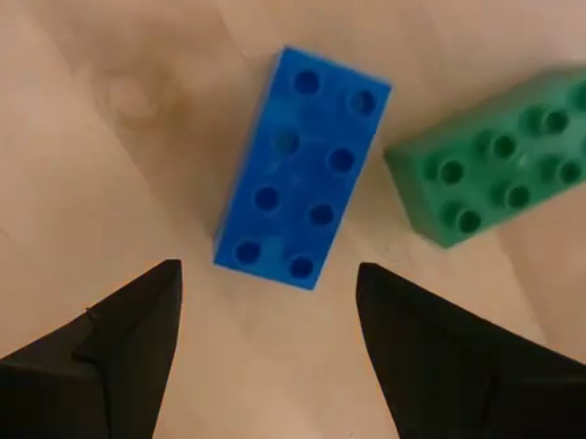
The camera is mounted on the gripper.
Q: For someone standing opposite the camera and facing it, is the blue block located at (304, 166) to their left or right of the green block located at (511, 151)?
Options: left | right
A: right
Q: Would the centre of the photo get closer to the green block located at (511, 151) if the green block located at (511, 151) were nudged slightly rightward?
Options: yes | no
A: no
